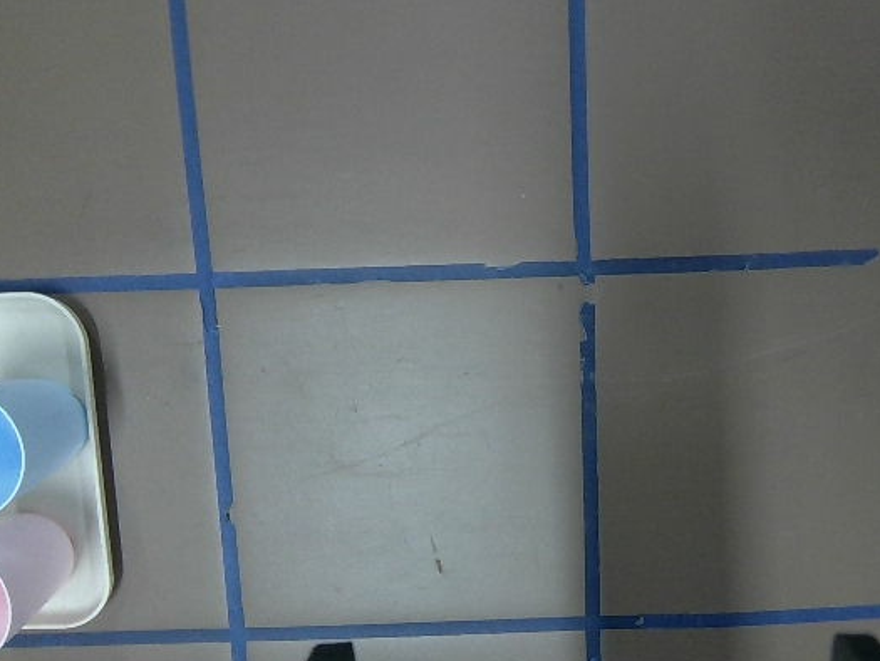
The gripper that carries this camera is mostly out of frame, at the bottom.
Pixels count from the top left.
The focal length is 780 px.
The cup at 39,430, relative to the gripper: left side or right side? left
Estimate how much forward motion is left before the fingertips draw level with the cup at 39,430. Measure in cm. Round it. 30
